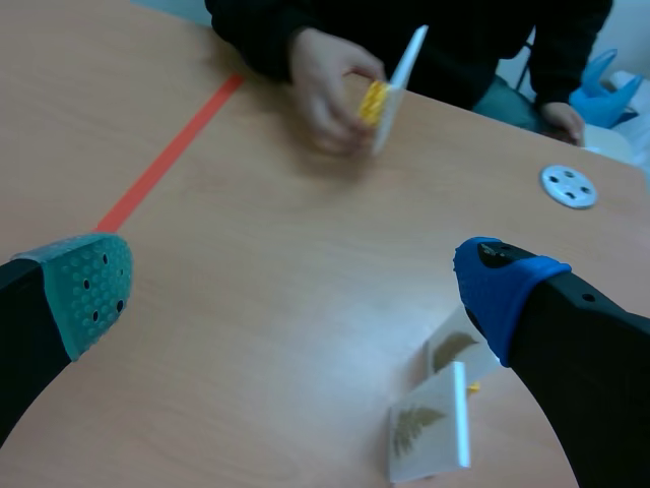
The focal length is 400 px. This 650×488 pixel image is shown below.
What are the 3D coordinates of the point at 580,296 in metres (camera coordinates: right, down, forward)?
(0.048, 0.010, 0.076)

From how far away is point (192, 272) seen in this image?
1.239ft

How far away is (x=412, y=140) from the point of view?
0.539 meters

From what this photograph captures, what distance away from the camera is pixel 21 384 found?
0.259 ft

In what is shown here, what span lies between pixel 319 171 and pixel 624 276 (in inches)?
15.07

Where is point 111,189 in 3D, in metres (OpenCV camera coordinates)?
(-0.232, -0.055, 0.415)

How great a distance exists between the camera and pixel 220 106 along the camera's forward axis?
20.31 inches

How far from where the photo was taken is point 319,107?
17.61 inches

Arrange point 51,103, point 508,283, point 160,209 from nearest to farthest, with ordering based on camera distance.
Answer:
point 508,283
point 160,209
point 51,103

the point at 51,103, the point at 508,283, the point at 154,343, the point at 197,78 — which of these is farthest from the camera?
the point at 197,78

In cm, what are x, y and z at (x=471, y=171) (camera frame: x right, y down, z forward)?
(18.6, -9.3, 52.4)

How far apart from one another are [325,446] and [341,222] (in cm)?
22.5

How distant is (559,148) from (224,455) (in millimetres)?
585

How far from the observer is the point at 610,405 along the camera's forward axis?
6.5 cm

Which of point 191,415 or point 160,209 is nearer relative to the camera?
point 191,415

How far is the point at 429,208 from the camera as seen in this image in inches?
18.68

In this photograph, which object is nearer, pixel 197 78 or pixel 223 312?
pixel 223 312

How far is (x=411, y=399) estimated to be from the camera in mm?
298

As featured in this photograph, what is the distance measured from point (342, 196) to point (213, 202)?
14.4cm

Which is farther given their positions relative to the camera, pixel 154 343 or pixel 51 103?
pixel 51 103

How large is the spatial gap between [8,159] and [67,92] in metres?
0.121

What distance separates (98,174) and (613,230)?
0.620 meters

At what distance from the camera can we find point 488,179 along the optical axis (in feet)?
1.706
